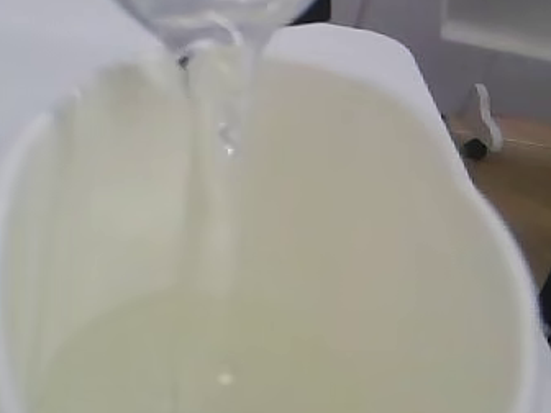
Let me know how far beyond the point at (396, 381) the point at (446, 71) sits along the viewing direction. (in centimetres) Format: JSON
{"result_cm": 157.2}
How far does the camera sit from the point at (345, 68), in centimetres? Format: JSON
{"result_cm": 43.0}
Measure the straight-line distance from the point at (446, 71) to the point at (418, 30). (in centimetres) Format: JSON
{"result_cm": 12.6}
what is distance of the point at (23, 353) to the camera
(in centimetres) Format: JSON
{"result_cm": 10.8}
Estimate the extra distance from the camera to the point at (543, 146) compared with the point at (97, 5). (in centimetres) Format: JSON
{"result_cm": 141.4}
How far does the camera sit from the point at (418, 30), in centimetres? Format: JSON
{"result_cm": 159.6}
